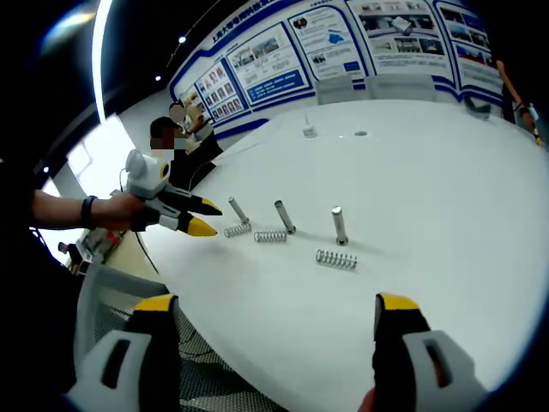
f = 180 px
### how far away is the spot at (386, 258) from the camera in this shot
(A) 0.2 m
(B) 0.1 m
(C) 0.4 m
(A) 0.2 m

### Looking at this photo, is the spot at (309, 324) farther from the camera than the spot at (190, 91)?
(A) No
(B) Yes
(A) No

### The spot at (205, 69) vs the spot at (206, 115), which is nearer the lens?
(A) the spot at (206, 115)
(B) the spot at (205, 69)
(B) the spot at (205, 69)

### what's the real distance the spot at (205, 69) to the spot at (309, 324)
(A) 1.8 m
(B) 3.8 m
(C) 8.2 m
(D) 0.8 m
(B) 3.8 m

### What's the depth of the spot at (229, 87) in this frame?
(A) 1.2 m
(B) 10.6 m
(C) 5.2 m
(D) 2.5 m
(D) 2.5 m

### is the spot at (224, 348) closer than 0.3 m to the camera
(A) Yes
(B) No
(A) Yes

